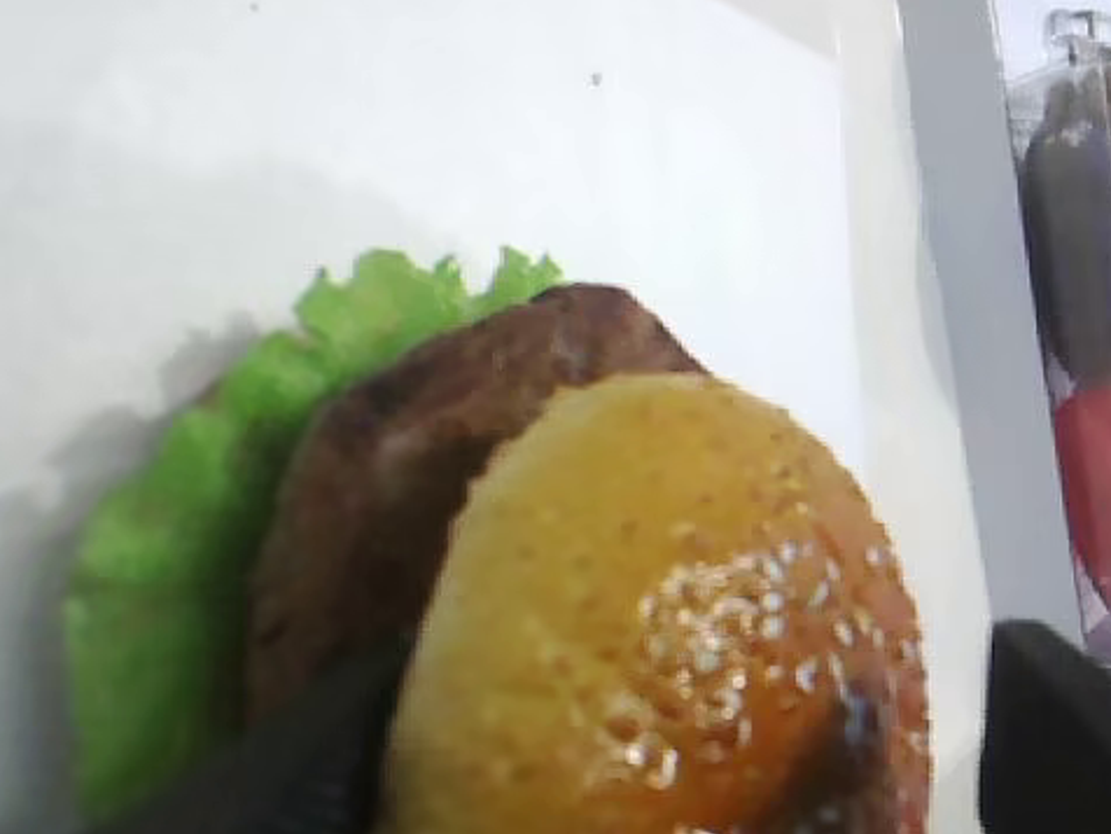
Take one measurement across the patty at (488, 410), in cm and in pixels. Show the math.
Physical span ~ 6.3 cm
Edges: (250, 625), (624, 289)
Span in the image = sqrt((624 - 250)**2 + (625 - 289)**2) = 503 px
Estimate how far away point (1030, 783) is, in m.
0.107
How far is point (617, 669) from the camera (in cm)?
9.5
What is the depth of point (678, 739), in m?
0.097
